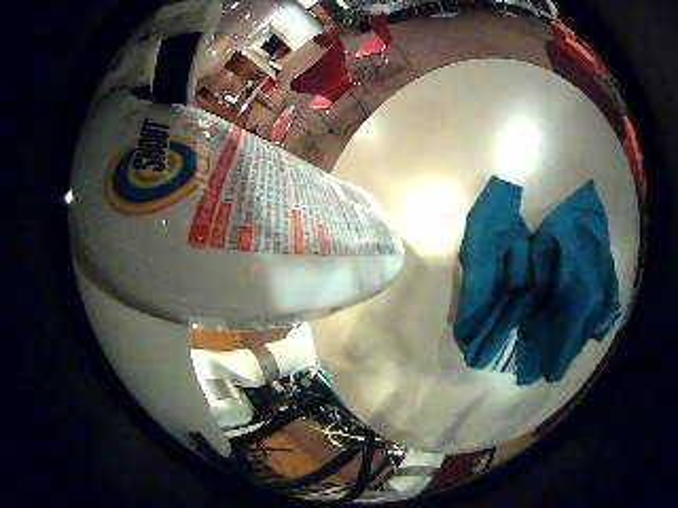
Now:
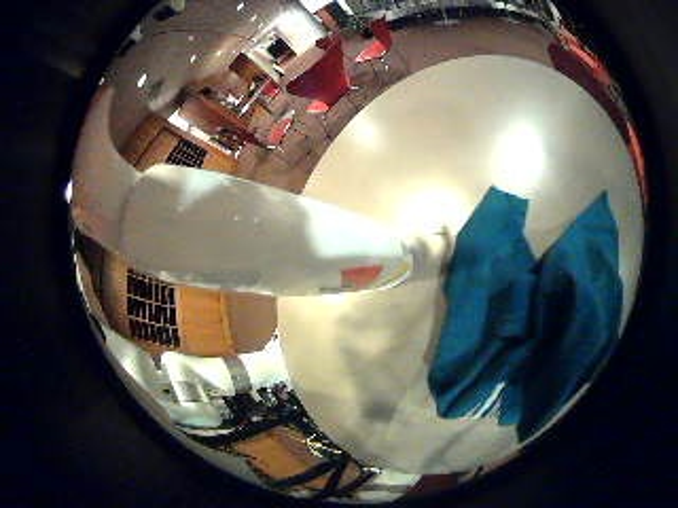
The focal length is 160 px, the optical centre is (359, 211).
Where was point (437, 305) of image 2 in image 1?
[454, 274]
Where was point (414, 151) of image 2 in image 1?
[424, 149]
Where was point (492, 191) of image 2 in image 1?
[493, 179]
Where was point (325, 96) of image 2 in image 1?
[327, 92]
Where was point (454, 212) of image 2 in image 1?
[460, 200]
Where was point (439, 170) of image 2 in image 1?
[446, 165]
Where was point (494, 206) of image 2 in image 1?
[495, 191]
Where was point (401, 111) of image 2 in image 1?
[410, 112]
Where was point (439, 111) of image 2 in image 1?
[445, 113]
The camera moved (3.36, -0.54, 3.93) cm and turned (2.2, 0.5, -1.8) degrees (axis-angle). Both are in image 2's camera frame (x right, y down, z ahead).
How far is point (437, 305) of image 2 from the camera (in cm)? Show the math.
In image 1: (454, 274)
Lens distortion: too large to triangulate
Estimated depth ≈ 15.1 cm
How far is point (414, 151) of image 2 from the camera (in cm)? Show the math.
In image 1: (424, 149)
Lens distortion: small
Without the rotation = (424, 149) rotated by (-2.2, -0.5, 1.8) degrees = (423, 158)
Disparity in x = 423 - 414 = 9 px, too small to triangulate
Estimated depth ≈ 23.1 cm
